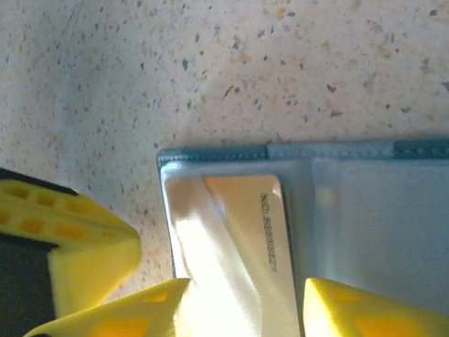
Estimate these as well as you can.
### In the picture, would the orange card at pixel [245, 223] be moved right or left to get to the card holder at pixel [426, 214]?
right

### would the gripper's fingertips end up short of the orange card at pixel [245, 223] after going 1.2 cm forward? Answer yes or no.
yes

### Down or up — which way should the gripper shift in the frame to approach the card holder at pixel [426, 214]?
up

